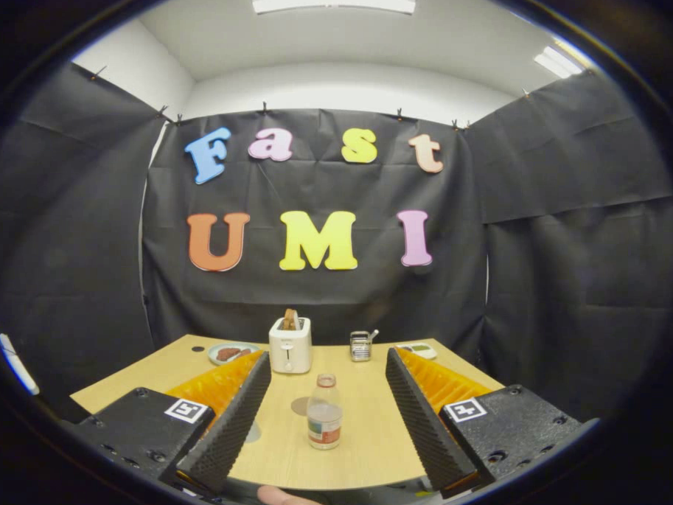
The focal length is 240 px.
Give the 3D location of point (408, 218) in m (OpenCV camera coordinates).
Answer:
(0.343, -0.187, 1.116)

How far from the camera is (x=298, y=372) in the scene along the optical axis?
655mm

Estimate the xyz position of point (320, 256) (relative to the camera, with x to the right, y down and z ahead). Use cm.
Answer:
(-7.1, 2.2, 106.2)

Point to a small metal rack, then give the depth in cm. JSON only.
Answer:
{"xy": [360, 345], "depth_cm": 77.5}

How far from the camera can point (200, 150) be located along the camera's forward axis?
43.18 inches

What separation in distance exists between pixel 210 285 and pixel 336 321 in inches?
23.95

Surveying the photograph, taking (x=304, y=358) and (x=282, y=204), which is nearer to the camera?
(x=304, y=358)

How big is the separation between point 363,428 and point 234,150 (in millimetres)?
1432

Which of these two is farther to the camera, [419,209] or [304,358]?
[419,209]

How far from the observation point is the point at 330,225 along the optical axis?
3.585 feet

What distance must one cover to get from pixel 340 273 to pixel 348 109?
44.17 inches

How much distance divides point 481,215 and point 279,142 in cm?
118.4

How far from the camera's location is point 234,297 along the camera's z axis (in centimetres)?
100.2

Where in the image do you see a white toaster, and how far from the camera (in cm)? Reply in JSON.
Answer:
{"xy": [290, 343], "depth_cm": 65.6}

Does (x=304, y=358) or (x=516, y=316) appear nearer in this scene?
(x=304, y=358)

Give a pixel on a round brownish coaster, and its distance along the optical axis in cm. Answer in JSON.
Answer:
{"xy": [301, 405], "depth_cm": 48.6}

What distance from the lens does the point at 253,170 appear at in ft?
3.629

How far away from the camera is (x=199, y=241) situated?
1.028 m

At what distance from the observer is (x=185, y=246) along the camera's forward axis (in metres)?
1.031

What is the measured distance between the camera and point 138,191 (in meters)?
0.944

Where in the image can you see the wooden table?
(358, 445)
